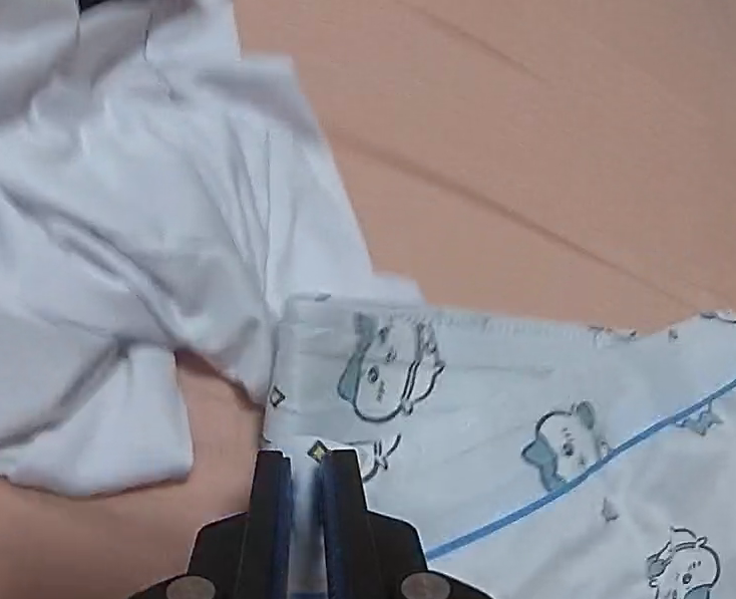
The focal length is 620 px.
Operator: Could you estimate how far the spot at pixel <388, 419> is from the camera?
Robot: Around 15.8 centimeters.
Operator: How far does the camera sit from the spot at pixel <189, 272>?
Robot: Around 13.2 centimeters.
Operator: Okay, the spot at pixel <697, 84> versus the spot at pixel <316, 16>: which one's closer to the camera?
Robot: The spot at pixel <316, 16>.
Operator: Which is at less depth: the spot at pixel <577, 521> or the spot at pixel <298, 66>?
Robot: The spot at pixel <577, 521>.
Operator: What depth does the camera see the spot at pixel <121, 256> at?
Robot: Around 12.5 centimeters.
